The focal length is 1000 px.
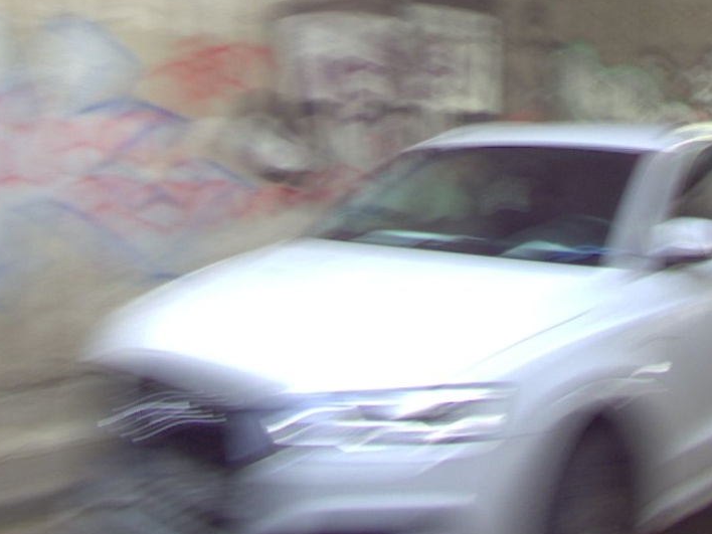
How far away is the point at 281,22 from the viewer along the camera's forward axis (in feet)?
17.3

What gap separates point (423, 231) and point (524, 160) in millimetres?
634

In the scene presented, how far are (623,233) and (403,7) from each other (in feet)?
9.44

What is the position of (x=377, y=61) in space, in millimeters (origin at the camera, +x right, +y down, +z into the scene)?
(128, -1176, 5851)

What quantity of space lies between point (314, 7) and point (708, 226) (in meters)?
2.73

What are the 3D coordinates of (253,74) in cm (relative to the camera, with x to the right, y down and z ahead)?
(-54, -98, 521)

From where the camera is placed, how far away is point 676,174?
3.85 m

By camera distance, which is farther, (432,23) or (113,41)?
(432,23)

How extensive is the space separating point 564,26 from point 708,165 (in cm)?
333

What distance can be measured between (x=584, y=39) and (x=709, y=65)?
1.90 meters

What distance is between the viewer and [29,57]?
4.34m

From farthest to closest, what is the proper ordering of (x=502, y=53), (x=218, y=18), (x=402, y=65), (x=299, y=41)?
(x=502, y=53), (x=402, y=65), (x=299, y=41), (x=218, y=18)

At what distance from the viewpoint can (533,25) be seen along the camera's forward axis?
22.4ft

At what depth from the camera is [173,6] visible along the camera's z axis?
4.82 meters

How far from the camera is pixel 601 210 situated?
3738 mm

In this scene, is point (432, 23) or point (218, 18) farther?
point (432, 23)

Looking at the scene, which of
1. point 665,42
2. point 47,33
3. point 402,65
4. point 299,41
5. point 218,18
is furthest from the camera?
point 665,42

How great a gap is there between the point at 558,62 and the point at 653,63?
4.34 ft

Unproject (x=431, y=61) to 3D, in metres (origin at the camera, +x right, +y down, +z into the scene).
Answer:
(0.47, -1.24, 6.17)

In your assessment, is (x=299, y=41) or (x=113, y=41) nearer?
(x=113, y=41)

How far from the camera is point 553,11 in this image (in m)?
6.99

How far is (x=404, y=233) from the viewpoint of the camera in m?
3.84

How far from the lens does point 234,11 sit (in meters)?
5.08
